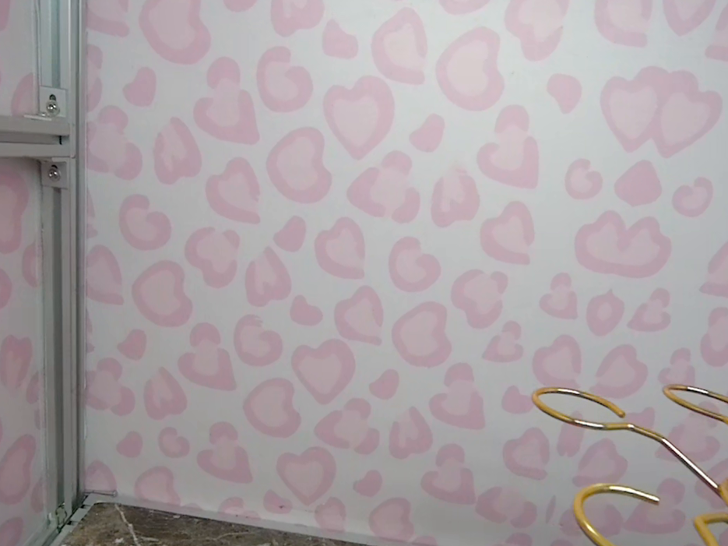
- pixel (5, 82) distance from viewpoint: 47.3 centimeters
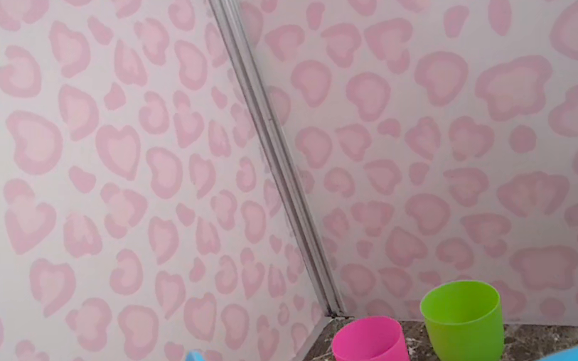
- pixel (204, 117) distance from viewpoint: 79.7 centimeters
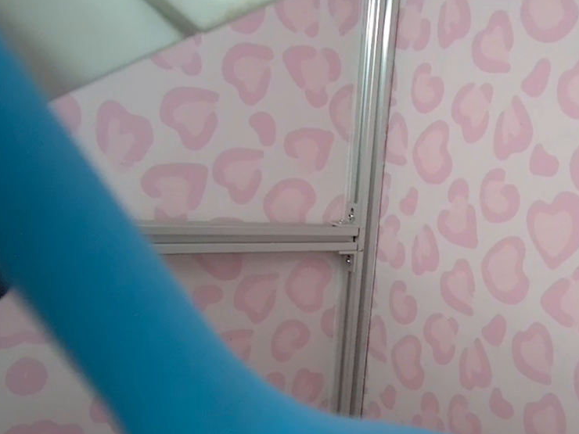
- pixel (569, 273) distance from viewpoint: 48.8 centimeters
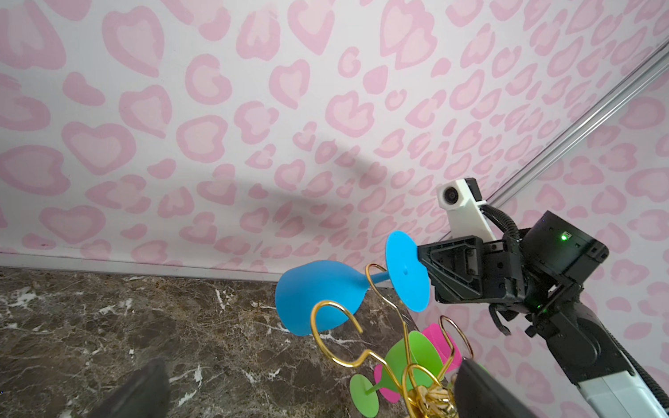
- pixel (232, 340) distance from viewpoint: 49.8 centimeters
